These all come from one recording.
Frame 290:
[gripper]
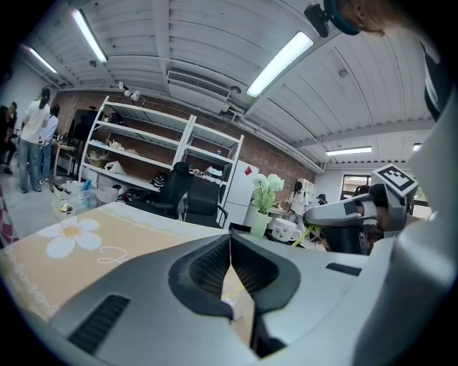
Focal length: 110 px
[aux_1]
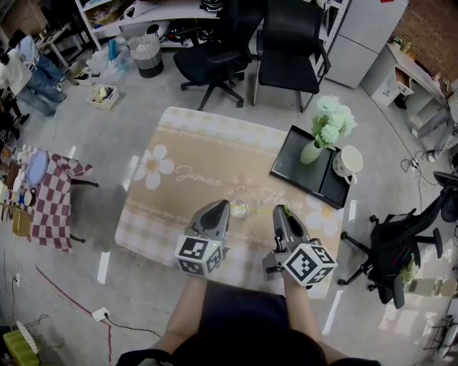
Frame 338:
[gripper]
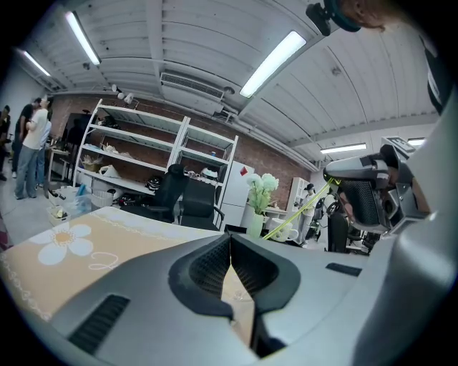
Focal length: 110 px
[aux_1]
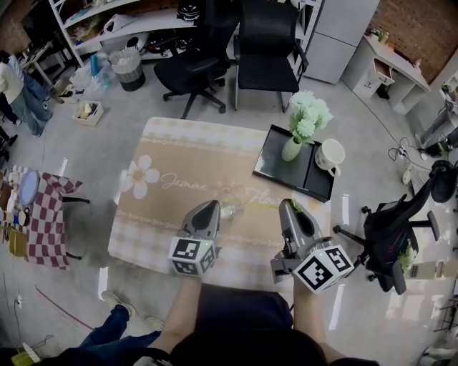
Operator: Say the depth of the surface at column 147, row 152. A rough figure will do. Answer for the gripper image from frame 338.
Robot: 6 ft
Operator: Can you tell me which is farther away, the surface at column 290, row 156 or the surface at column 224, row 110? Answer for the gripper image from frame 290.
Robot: the surface at column 290, row 156
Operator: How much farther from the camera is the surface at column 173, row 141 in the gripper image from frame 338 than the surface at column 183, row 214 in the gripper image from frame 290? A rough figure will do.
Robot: 3 ft
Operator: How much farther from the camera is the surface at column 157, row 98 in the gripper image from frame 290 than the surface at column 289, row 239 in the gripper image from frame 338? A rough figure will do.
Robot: 5 ft
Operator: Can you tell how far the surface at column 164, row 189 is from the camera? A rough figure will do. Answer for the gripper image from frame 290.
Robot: 4 ft
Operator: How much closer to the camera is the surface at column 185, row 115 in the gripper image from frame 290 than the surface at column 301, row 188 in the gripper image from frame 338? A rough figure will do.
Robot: 4 ft
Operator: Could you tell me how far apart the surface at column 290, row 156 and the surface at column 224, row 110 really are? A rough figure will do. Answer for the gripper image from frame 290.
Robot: 8 ft
